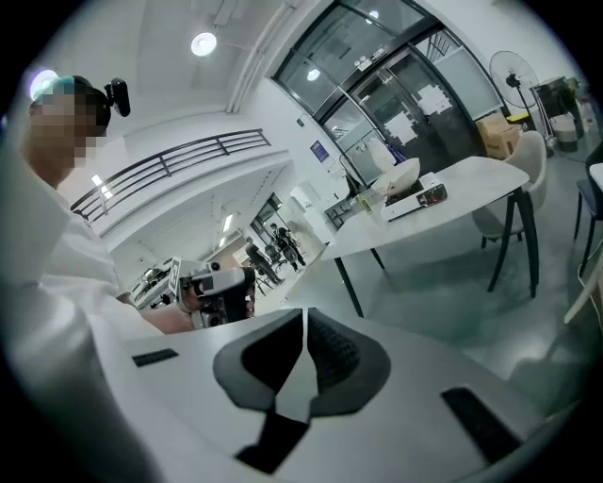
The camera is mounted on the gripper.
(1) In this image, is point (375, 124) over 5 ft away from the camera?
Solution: Yes
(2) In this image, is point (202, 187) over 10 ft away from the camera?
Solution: No
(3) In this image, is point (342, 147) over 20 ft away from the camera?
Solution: No
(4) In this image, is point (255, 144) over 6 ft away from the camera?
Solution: Yes
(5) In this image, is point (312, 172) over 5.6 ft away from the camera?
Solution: Yes
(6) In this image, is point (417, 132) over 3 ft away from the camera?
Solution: Yes
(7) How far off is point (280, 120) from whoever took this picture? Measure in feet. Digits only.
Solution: 9.8
